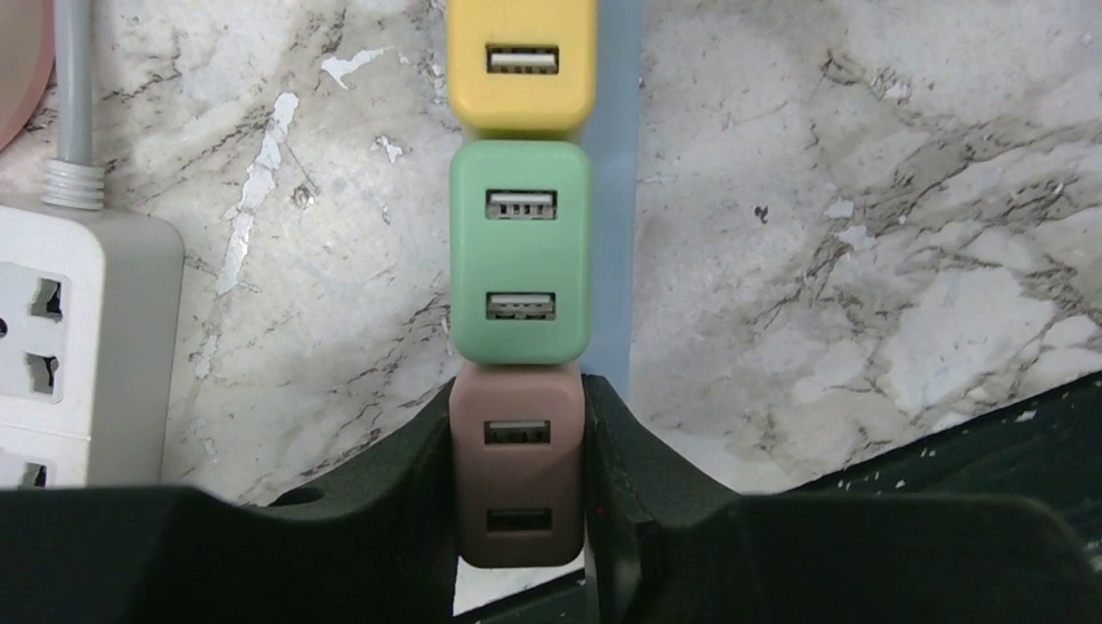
[request] Estimate the green cube's real width, not how big it looks in the image. [millimetres] No need to be exact. Tell me briefly.
[reply] Around 25 mm, I'd say.
[request] How long is the green cube in actual size? [millimetres] No need to be exact. Tell me briefly.
[reply] I'd guess 40 mm.
[request] For my depth test, please say which of the white power strip at pixel (90, 263) and the green cube is the farther object. Tell me briefly.
[reply] I think the white power strip.
[request] the depth at the light blue power strip at pixel (610, 142)? [millimetres] No need to be exact. Tell me briefly.
[reply] About 140 mm from the camera.
[request] How far apart, point to point, are the white power strip at pixel (90, 263) and the green cube at pixel (521, 181)? [millimetres] No need to be exact. Tell me briefly.
[reply] 117 mm or so.
